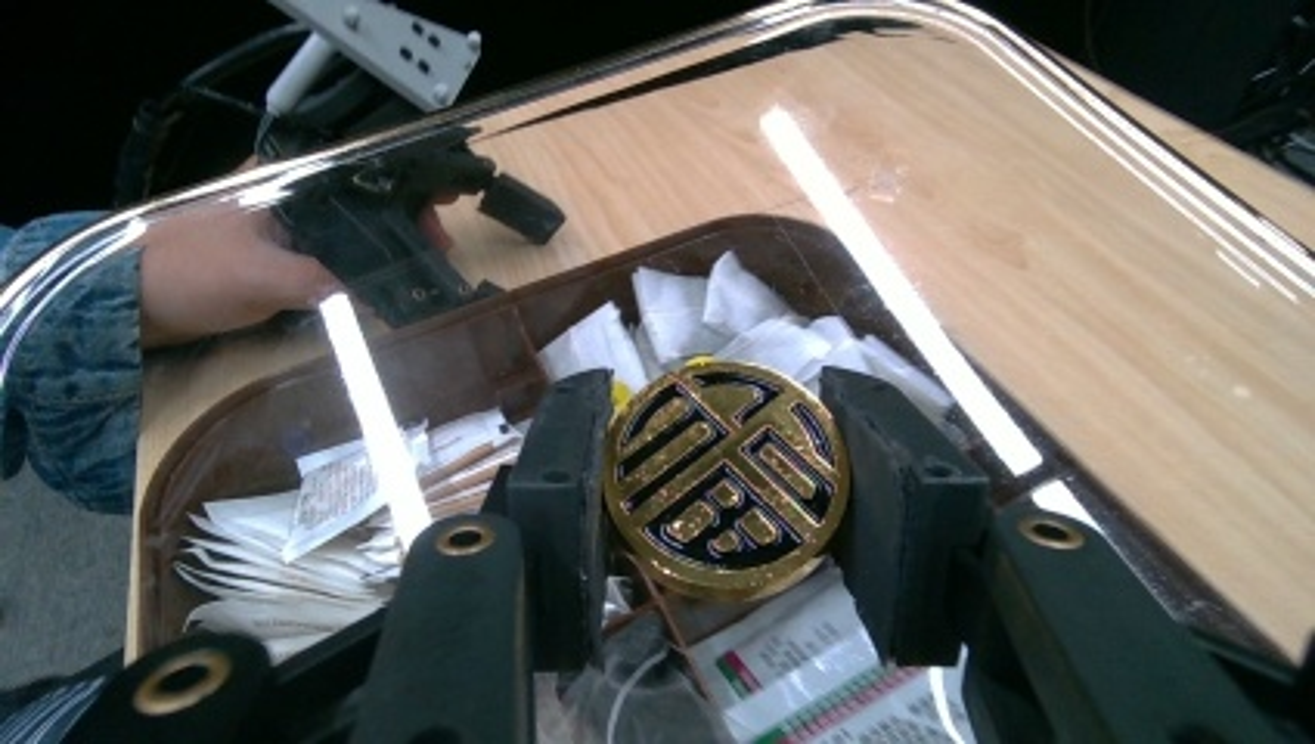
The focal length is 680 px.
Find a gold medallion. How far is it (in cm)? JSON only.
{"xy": [727, 460], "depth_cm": 8.9}
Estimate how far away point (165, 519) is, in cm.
20.3
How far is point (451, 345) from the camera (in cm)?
25.5
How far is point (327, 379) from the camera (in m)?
0.237
